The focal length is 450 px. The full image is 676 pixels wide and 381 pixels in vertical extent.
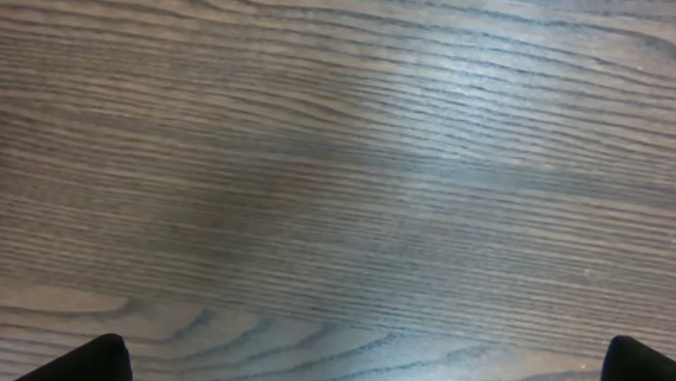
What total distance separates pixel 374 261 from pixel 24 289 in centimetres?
18.3

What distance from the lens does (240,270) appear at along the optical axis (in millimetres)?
230

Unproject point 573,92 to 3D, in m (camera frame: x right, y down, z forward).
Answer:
(0.110, -0.045, 0.206)

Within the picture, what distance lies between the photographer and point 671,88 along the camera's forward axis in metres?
0.202

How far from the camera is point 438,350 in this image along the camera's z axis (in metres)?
0.229

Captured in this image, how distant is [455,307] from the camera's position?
0.225 metres

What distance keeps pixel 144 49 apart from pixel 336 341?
170 millimetres

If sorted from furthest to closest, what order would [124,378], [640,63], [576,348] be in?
[576,348] > [640,63] > [124,378]

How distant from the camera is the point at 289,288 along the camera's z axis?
9.04 inches

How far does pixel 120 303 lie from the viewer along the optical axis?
9.36 inches

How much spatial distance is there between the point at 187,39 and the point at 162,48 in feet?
0.042

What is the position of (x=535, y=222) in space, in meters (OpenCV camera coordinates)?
(0.097, 0.016, 0.216)

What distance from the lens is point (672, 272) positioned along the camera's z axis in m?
0.214

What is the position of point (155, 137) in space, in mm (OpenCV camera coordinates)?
(-88, -26, 224)

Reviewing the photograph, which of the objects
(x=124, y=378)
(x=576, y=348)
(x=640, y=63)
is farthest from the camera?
(x=576, y=348)

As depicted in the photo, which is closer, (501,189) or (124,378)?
(124,378)

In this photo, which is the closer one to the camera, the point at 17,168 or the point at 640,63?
the point at 640,63

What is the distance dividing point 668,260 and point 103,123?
285 mm

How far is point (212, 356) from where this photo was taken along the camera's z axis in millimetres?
238

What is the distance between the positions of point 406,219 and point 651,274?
0.125 m

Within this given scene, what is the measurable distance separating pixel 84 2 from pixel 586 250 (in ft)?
0.877

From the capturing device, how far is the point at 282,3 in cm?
21.0
